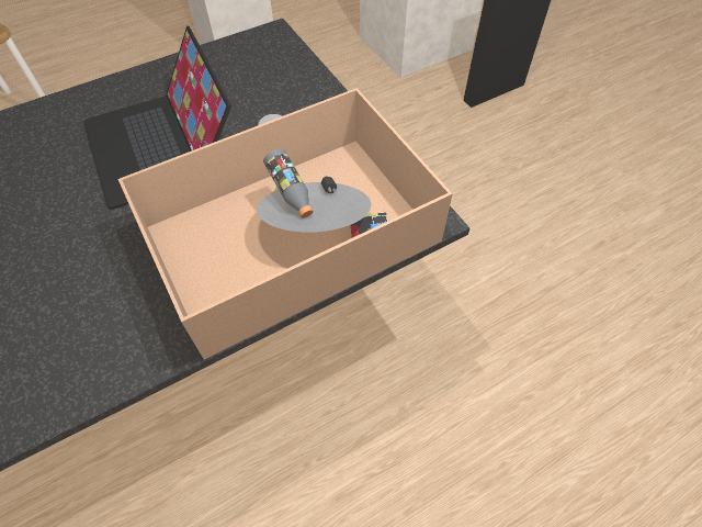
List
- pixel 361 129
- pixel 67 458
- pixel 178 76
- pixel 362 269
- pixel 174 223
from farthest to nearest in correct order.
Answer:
pixel 67 458 → pixel 178 76 → pixel 361 129 → pixel 174 223 → pixel 362 269

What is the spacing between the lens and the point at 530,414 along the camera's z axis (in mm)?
1670

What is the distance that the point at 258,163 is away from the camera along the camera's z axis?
131.0 centimetres

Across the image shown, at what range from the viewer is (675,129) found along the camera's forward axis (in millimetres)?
2385

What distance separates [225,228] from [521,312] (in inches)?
44.09

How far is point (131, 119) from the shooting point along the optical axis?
4.851ft

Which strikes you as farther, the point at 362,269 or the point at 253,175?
the point at 253,175

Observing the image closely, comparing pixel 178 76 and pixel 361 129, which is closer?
pixel 361 129

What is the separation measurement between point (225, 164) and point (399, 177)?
42.2cm

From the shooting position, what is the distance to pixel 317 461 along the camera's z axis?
5.234ft

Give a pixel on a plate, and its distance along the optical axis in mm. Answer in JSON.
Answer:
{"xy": [323, 205], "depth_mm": 1244}

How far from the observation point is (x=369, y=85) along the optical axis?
2.573 m

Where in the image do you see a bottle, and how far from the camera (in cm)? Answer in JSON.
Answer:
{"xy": [287, 181], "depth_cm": 117.4}

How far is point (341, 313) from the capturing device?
1876 millimetres

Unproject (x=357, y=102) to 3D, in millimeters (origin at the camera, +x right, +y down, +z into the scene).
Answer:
(15, -404, 1324)

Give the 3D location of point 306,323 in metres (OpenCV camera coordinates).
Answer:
(-0.157, 0.211, 1.855)

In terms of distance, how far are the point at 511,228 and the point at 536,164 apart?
1.273 ft

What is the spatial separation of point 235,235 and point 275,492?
795 millimetres

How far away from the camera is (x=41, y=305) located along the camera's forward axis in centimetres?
116.3

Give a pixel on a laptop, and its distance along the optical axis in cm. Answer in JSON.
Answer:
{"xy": [160, 123], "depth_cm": 146.9}
